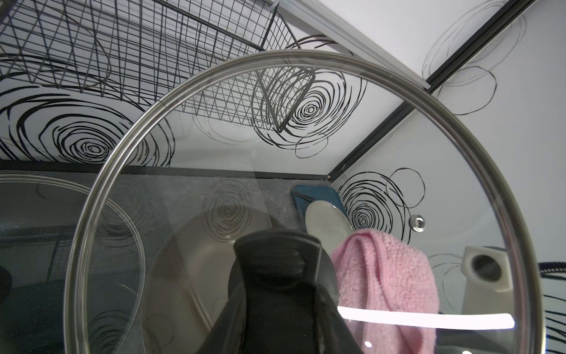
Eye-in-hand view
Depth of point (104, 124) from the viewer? 39.3 centimetres
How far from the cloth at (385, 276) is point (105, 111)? 50.7 centimetres
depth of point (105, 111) 37.7 centimetres
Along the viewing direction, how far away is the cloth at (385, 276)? 13.3 centimetres
